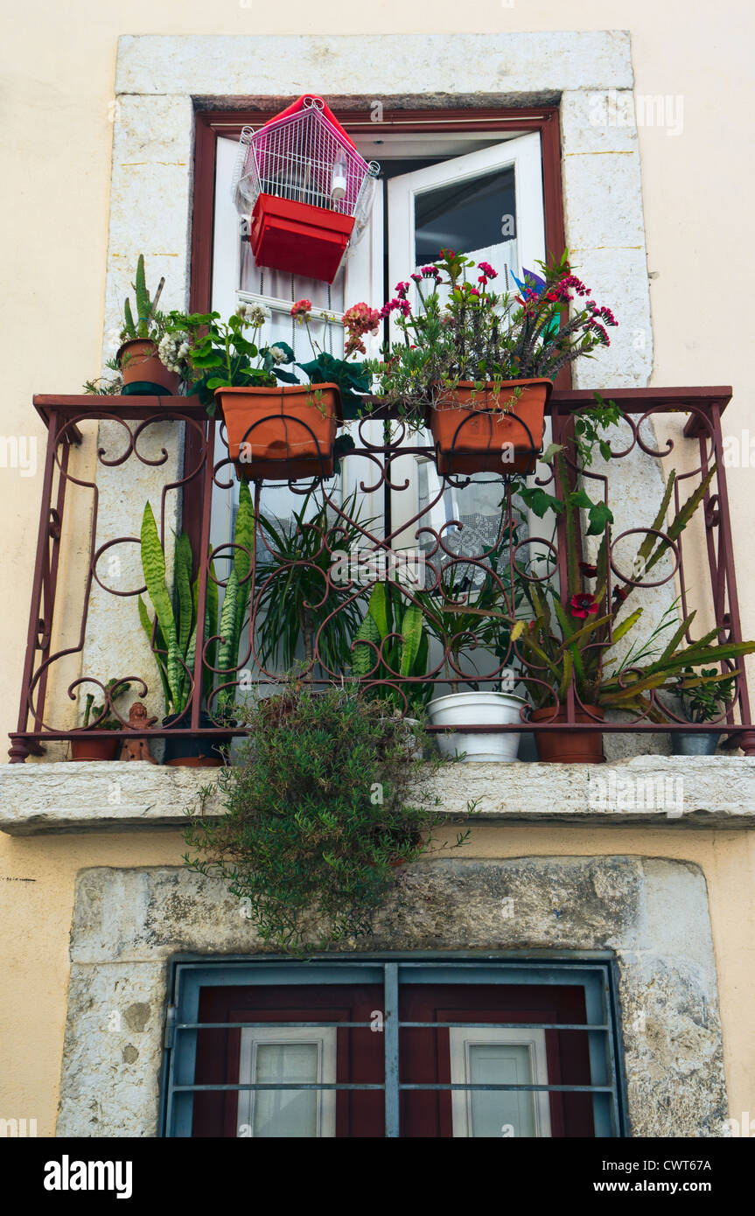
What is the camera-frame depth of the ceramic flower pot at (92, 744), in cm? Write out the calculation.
Edges: (69, 746), (119, 745)
True size across the line of sight ~ 14.7 cm
Apparent size = sqrt((119 - 69)**2 + (746 - 745)**2) = 50 px
Focal length ~ 1150 px
Depth = focal length * true size / apparent size = 1150 * 14.7 / 50 = 338.1 cm
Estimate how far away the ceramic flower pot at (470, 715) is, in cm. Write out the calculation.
Edges: (428, 705), (524, 705)
True size across the line of sight ~ 28.0 cm
Apparent size = 524 - 428 = 96 px
Depth = focal length * true size / apparent size = 1150 * 28.0 / 96 = 335.4 cm
